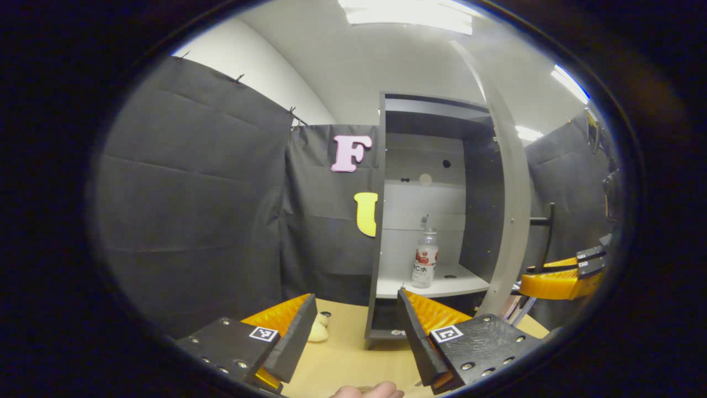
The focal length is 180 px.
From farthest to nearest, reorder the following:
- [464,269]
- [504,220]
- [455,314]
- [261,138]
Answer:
[261,138] > [464,269] > [504,220] > [455,314]

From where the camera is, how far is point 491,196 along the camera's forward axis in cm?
49.7

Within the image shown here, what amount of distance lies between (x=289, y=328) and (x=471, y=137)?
89.4 centimetres

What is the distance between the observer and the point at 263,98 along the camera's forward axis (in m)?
1.045

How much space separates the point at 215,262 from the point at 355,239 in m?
0.923

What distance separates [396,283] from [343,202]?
0.825 meters

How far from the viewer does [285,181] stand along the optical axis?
1.286 metres

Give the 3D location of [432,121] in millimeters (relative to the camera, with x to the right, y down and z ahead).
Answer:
(310, -350, 569)

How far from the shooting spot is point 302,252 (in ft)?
3.943

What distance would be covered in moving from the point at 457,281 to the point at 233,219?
116.5 centimetres

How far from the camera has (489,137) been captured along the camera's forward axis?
47.9 centimetres

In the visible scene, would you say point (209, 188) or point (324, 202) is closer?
point (209, 188)

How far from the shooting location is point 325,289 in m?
1.156

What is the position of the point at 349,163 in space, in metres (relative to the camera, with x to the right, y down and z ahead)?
(-0.022, -0.353, 1.399)

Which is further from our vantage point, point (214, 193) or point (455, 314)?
point (214, 193)

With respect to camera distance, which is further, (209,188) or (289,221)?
(289,221)

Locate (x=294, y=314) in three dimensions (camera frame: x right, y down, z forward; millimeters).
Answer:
(-41, 91, 96)

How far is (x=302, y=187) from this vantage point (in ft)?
4.221

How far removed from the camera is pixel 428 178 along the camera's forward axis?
0.764 m

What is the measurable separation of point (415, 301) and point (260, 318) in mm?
114

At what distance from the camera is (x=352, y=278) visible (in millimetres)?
1141

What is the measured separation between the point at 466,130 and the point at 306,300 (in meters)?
0.821

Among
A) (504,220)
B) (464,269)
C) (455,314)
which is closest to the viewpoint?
(455,314)
